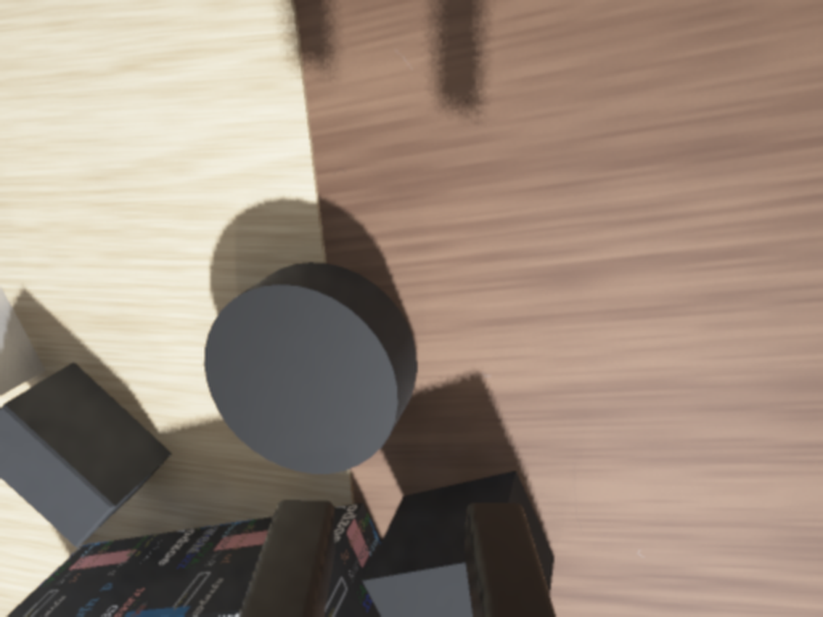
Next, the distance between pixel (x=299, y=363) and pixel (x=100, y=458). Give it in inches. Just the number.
3.1

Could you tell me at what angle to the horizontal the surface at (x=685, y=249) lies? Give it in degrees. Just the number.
0

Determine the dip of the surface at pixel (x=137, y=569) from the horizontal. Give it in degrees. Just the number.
90

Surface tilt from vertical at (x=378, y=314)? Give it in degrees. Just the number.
0

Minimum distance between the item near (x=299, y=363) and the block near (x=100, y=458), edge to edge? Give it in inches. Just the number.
1.7

